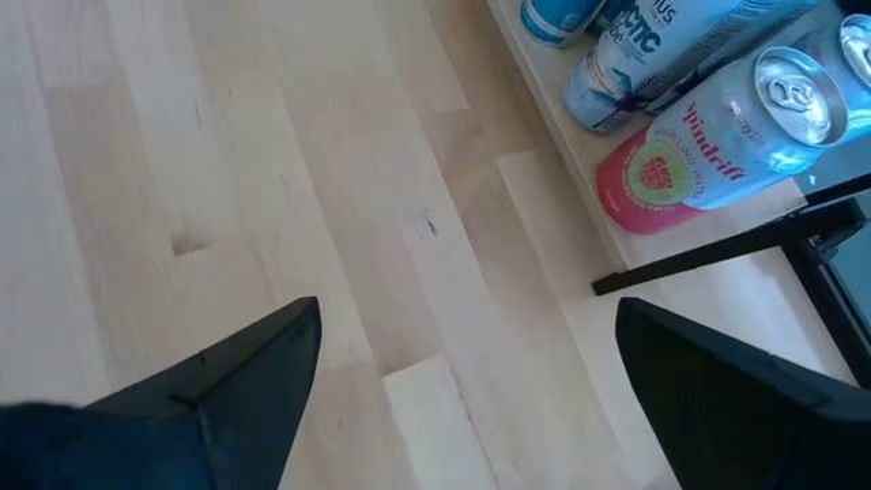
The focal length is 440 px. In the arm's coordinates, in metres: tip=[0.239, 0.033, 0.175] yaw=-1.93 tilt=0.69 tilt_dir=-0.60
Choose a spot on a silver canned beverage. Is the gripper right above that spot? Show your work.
Silver canned beverage: at (839, 46)
Going straight down, the gripper lands at: (395, 361)
Gap right in the picture ~ 0.209 m
Gap up in the picture ~ 0.153 m
Picture right, in the arm's axes = (cos(yaw), sin(yaw)) = (cos(-1.93), sin(-1.93)) = (-0.352, -0.936)
Picture up, in the arm's axes = (-sin(yaw), cos(yaw)) = (0.936, -0.352)
Move = gap right * picture right + gap up * picture up = 0.209 * (-0.352, -0.936) + 0.153 * (0.936, -0.352) = (0.070, -0.249) m
Goal = tip + move = (0.239, 0.033) + (0.070, -0.249) = (0.309, -0.216) m
Length of the move = sqrt(0.070**2 + (-0.249)**2) = 0.259 m
Lined up (within 0.02 m)? 0.259 >= 0.02, so no
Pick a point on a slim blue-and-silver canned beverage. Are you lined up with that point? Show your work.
Slim blue-and-silver canned beverage: at (554, 27)
Going straight down, the gripper lands at: (395, 361)
Gap right in the picture ~ 0.106 m
Gap up in the picture ~ 0.239 m
Picture right, in the arm's axes = (cos(yaw), sin(yaw)) = (cos(-1.93), sin(-1.93)) = (-0.352, -0.936)
Picture up, in the arm's axes = (-sin(yaw), cos(yaw)) = (0.936, -0.352)
Move = gap right * picture right + gap up * picture up = 0.106 * (-0.352, -0.936) + 0.239 * (0.936, -0.352) = (0.186, -0.183) m
Goal = tip + move = (0.239, 0.033) + (0.186, -0.183) = (0.425, -0.150) m
Length of the move = sqrt(0.186**2 + (-0.183)**2) = 0.261 m
Lined up (within 0.02 m)? 0.261 >= 0.02, so no
